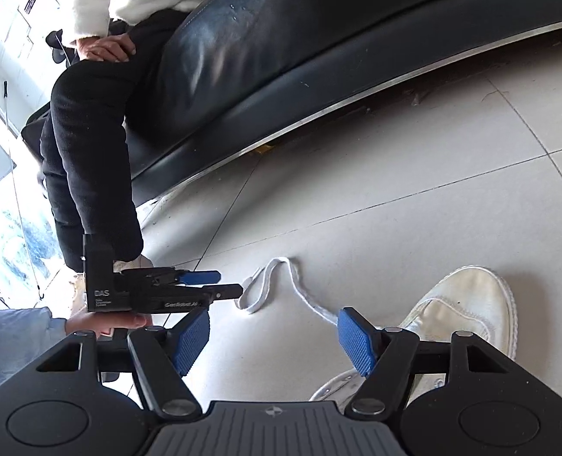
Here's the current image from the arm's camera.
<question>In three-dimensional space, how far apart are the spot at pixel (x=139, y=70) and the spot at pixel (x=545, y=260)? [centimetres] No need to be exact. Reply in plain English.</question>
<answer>A string stretched from the spot at pixel (x=139, y=70) to the spot at pixel (x=545, y=260) would measure 65 cm.</answer>
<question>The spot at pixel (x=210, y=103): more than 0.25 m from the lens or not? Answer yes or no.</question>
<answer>yes</answer>
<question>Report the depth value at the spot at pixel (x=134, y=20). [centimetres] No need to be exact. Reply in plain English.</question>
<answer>The spot at pixel (x=134, y=20) lies at roughly 52 cm from the camera.</answer>
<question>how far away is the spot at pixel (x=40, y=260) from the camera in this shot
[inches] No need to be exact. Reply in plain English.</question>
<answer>In camera coordinates, the spot at pixel (x=40, y=260) has a depth of 86 in.</answer>
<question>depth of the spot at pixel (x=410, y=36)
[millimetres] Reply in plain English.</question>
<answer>Along the camera's viewing axis, the spot at pixel (x=410, y=36) is 374 mm out.</answer>
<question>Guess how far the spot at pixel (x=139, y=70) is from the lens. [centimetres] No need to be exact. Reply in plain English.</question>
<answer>The z-distance from the camera to the spot at pixel (x=139, y=70) is 51 cm.</answer>
